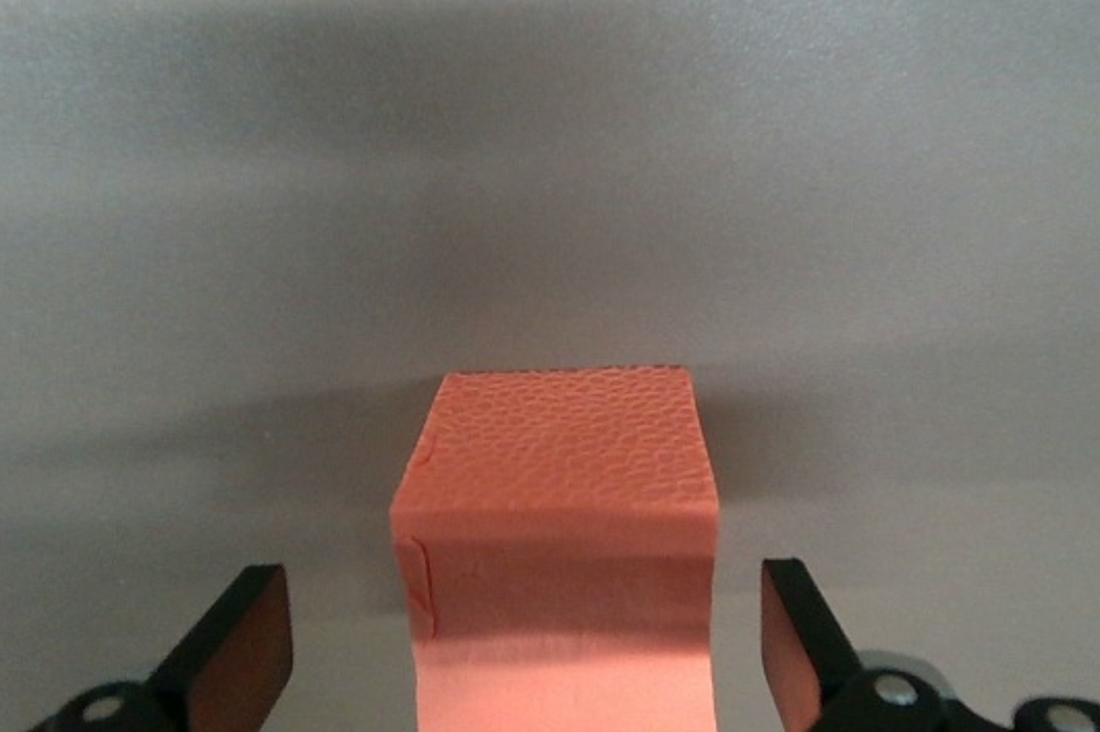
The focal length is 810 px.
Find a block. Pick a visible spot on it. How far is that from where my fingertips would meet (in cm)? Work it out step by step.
Where the fingertips would meet: at (527, 577), depth ≈ 16.4 cm
Block: at (555, 511), depth ≈ 13.6 cm
Forward = object depth - fingertip depth = 13.6 - 16.4 = -2.8 cm
Right of the fingertips ≈ 0.7 cm
Down from the fingertips ≈ -2.1 cm
Straight-line distance = √(forward² + right² + down²) = √((-2.8)² + 0.7² + (-2.1)²) = 3.6 cm
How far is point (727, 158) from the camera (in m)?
0.18
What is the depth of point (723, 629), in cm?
21.6
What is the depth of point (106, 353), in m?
0.19
